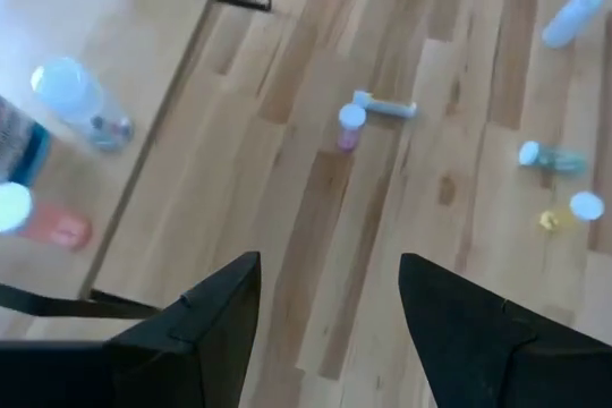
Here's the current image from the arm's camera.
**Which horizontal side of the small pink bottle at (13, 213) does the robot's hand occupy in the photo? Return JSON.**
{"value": "right"}

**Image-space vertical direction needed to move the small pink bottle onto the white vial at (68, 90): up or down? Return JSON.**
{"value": "up"}

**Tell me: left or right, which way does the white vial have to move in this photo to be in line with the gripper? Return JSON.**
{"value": "right"}

